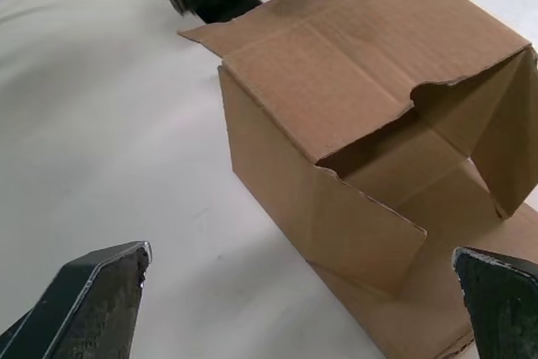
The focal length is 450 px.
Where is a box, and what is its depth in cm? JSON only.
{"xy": [399, 176], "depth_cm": 21.2}
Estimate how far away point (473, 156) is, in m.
0.205
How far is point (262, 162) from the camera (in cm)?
18.5
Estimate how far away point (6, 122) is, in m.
0.241
